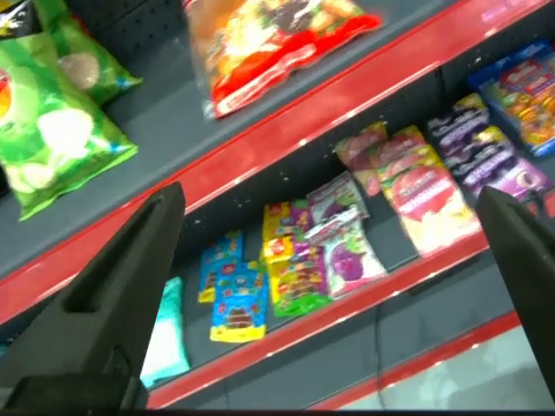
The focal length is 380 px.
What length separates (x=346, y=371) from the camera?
960mm

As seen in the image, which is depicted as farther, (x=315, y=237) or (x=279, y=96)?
(x=315, y=237)

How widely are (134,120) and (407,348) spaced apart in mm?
809

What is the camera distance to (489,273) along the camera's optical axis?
0.923 meters

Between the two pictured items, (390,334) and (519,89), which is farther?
(390,334)

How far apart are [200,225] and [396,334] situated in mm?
557

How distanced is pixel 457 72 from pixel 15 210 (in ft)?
2.498

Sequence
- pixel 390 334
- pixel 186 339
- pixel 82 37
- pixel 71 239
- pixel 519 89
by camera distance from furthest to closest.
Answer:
pixel 390 334, pixel 186 339, pixel 519 89, pixel 82 37, pixel 71 239

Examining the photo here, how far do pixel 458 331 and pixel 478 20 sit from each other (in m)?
0.786

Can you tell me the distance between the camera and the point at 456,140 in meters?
0.702

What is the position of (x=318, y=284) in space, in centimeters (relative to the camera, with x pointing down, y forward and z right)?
(14.0, 68.7, 7.5)

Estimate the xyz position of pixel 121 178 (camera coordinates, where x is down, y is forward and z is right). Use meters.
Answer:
(-0.031, 0.417, -0.163)

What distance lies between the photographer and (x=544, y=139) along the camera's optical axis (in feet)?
1.994

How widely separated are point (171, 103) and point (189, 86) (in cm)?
2.9

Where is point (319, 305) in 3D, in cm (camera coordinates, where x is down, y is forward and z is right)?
(17.4, 67.1, 7.5)

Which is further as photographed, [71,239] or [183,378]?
[183,378]

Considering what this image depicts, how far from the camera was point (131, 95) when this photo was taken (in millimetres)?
524

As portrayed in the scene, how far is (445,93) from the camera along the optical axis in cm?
75.5

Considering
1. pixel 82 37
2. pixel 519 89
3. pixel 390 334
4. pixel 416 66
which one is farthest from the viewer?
pixel 390 334

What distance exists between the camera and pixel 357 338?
3.231 feet

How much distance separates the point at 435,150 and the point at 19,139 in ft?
2.124

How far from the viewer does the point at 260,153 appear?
0.365 m

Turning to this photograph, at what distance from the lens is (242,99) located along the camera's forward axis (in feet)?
1.228
